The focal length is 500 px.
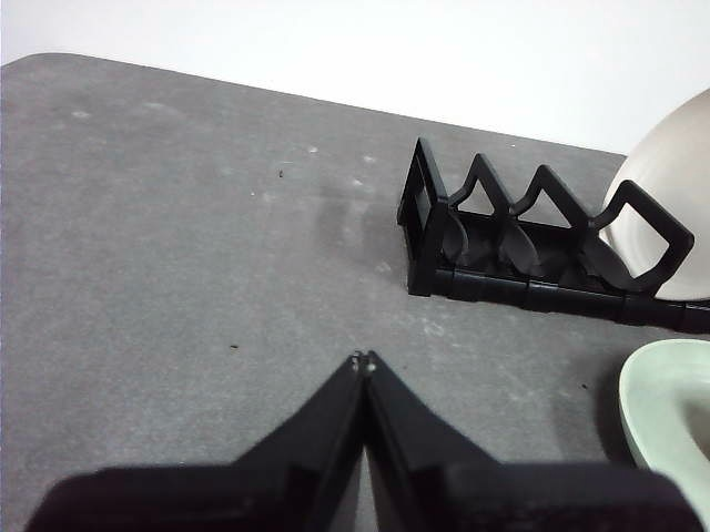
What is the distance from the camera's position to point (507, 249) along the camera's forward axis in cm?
41.3

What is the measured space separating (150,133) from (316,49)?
0.927ft

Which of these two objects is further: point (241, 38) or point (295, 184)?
point (241, 38)

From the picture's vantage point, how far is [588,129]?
29.94 inches

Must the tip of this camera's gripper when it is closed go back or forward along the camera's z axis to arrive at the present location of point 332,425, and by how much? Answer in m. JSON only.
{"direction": "back", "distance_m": 0.042}

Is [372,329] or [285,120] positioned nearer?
[372,329]

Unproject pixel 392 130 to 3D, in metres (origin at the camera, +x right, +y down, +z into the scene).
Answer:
(0.038, -0.180, 0.665)

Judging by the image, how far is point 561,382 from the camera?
320 millimetres

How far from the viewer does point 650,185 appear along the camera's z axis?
455 millimetres

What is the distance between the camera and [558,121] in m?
0.752

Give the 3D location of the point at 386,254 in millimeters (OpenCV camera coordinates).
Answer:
(19, -10, 406)

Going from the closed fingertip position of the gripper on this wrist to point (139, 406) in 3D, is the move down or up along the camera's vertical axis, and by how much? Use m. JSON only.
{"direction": "down", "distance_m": 0.041}

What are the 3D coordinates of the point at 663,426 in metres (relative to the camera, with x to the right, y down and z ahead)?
(0.177, 0.094, 0.298)

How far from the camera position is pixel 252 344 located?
29.4cm

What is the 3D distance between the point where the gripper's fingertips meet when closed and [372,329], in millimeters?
194

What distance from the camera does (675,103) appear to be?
0.743 metres

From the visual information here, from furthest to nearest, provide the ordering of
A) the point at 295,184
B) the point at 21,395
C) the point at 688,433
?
1. the point at 295,184
2. the point at 688,433
3. the point at 21,395

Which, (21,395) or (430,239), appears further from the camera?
(430,239)

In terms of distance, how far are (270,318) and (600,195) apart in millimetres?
472

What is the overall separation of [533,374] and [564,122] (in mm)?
551

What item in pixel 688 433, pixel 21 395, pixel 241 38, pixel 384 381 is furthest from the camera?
pixel 241 38

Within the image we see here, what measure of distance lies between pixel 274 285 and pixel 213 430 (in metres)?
0.121

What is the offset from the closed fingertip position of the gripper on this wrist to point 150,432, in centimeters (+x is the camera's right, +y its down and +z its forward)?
(-9.9, 5.0, 10.2)

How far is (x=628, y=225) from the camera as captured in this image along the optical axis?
45.4cm

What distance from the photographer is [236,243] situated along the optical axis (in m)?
0.376

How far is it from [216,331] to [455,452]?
0.781 ft

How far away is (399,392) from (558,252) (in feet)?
1.272
